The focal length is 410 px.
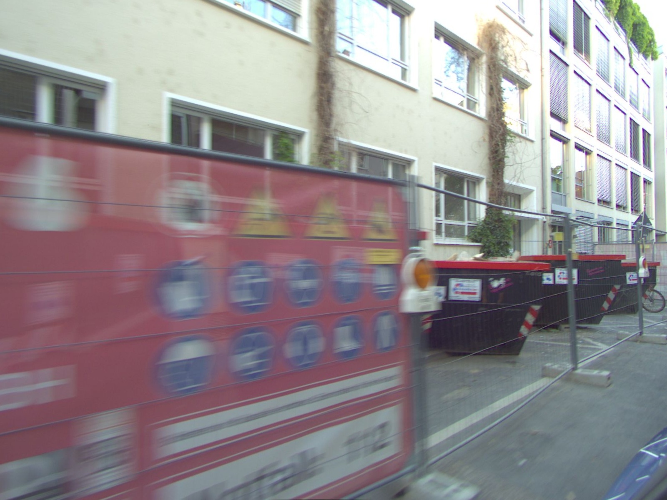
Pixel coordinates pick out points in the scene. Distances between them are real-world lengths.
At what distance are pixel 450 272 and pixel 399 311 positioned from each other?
4.40 m

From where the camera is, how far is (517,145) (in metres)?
14.7

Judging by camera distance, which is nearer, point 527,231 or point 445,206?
point 445,206

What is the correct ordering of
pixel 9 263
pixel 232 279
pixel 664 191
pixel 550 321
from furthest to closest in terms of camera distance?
1. pixel 664 191
2. pixel 550 321
3. pixel 232 279
4. pixel 9 263

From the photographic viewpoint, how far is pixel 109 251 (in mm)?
1614

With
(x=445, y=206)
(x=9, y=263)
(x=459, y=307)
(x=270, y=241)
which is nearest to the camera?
(x=9, y=263)

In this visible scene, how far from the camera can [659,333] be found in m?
7.39

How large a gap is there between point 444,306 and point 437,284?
1.16ft

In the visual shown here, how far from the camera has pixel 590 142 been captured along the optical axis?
19.6 metres

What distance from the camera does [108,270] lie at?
156 centimetres

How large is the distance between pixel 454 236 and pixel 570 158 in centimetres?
816

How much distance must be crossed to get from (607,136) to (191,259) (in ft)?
83.8

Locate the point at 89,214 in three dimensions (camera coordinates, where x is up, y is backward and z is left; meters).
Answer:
(0.13, -1.56, 0.94)

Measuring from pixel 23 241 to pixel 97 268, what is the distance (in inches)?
9.7

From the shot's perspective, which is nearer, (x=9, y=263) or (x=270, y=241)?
(x=9, y=263)

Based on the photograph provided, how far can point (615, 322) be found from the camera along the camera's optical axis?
32.0 feet

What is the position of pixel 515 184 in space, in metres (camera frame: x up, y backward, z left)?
(2.21, -14.67, -6.36)

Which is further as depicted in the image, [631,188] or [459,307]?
[631,188]

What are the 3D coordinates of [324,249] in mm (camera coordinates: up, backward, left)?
(0, -2228, 49)

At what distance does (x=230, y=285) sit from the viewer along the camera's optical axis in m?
3.65

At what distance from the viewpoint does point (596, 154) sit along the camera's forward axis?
20.4m

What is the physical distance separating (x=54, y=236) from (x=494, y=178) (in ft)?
44.7

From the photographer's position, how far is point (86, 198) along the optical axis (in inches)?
61.7
